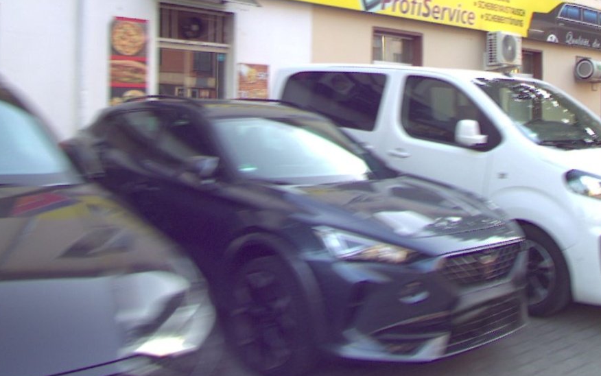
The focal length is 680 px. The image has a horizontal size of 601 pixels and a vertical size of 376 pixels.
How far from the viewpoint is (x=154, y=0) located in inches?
365

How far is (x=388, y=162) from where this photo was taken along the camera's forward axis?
532cm

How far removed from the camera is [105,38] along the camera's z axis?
8.84 meters

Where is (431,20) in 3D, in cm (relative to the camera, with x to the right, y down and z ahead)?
(259, -318, 1317)

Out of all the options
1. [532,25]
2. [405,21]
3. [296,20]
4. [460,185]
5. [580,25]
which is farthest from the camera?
[580,25]

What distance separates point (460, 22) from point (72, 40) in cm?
798

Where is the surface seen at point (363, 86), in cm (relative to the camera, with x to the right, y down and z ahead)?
(61, -95, 656)

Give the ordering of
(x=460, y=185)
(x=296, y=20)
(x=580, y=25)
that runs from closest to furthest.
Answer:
(x=460, y=185)
(x=296, y=20)
(x=580, y=25)

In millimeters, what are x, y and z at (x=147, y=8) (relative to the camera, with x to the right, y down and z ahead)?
(-2124, -2388, 9214)

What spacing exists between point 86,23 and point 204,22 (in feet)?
6.48

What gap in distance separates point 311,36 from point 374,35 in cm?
158

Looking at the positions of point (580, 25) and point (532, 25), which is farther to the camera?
point (580, 25)

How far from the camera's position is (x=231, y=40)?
10.3 m

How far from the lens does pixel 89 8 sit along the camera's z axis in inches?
340

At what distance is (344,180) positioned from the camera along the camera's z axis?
14.7 feet

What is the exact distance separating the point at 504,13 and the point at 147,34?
850 centimetres

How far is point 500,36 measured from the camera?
45.9 feet

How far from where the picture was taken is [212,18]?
10.1 metres

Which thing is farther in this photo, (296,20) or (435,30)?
(435,30)

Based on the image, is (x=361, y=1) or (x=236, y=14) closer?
(x=236, y=14)

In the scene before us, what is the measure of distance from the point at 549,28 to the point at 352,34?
6.30m

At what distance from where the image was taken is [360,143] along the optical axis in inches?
213

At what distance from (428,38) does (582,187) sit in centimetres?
864
